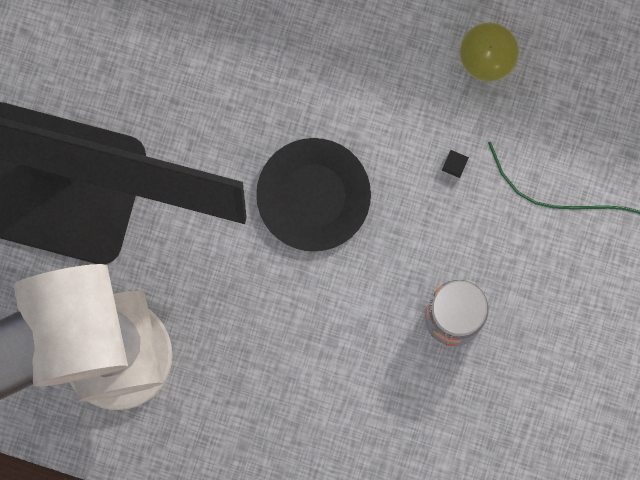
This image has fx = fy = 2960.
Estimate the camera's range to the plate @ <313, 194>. Around 3.79 m.
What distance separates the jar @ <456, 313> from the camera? Depth: 3.64 m.
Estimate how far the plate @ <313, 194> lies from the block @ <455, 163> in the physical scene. Straight line: 0.19 m.
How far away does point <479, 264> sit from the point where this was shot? I'd say 3.78 m.
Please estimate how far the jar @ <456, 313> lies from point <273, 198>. roughly 0.30 m
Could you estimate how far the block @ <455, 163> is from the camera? It's about 3.77 m away.
